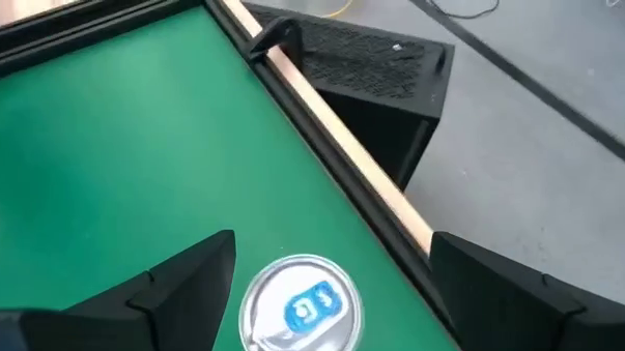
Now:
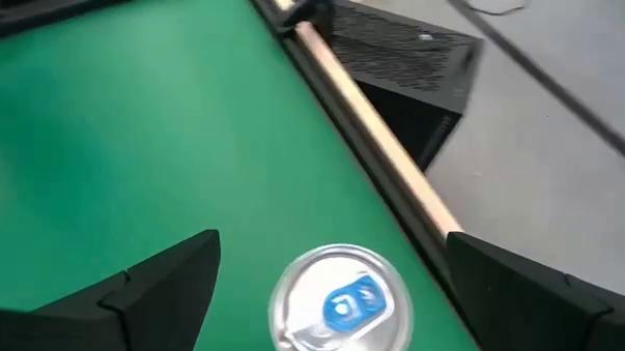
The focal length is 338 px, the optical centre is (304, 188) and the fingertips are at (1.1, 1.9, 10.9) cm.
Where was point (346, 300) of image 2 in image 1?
[305, 304]
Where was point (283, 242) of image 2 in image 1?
[262, 254]
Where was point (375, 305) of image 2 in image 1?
[331, 308]
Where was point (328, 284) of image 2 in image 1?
[289, 290]
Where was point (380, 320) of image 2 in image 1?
[335, 321]
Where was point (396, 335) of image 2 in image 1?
[350, 335]
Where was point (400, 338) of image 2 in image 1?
[353, 336]
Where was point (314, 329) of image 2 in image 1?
[278, 332]
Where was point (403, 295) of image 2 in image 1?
[357, 298]
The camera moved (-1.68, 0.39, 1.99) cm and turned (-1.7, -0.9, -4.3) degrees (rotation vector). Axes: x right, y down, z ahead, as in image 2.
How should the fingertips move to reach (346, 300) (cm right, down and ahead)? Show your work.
Match in image 1: (305, 304)
Lens distortion: small
Corrected for the turn = (305, 304) rotated by (1.7, 0.9, 4.3) degrees = (302, 293)
Disparity in x = 302 - 346 = -44 px
Pixels from centre = 302 - 304 = -2 px
Depth = (focal length * move right - pixels from centre * move ahead) / disparity = (338 * (-1.68) - (-2) * 1.99) / (-44) = (-567.84 - (-3.98)) / (-44) = -563.86 / (-44) = 12.8 cm
Right of the camera = (x - centre x) * depth / focal length = (346 - 304) * 12.8 / 338 = 1.6 cm
Down from the camera = (y - centre y) * depth / focal length = (300 - 188) * 12.8 / 338 = 4.2 cm
From the fingertips = (right, down, depth) - fingertips = (1.6, 4.2, 12.8) - (1.1, 1.9, 10.9) = (0.5, 2.3, 1.9) cm
Is that point where the fingertips would close? no
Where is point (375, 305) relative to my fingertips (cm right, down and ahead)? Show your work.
Match in image 1: (331, 308)
Lens distortion: small
Corrected for the turn = (331, 308) rotated by (1.7, 0.9, 4.3) degrees = (327, 299)
Disparity in x = 327 - 375 = -48 px
Pixels from centre = 327 - 304 = 23 px
Depth = (focal length * move right - pixels from centre * move ahead) / disparity = (338 * (-1.68) - 23 * 1.99) / (-48) = (-567.84 - 45.77) / (-48) = -613.61 / (-48) = 12.8 cm
Right of the camera = (x - centre x) * depth / focal length = (375 - 304) * 12.8 / 338 = 2.7 cm
Down from the camera = (y - centre y) * depth / focal length = (305 - 188) * 12.8 / 338 = 4.4 cm
From the fingertips = (right, down, depth) - fingertips = (2.7, 4.4, 12.8) - (1.1, 1.9, 10.9) = (1.6, 2.5, 1.9) cm
Is that point where the fingertips would close? no
